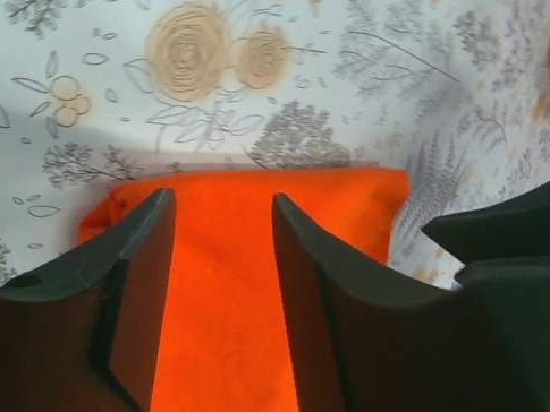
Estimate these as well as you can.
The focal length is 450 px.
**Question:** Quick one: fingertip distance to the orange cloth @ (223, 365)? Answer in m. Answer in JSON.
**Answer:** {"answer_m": 0.121}

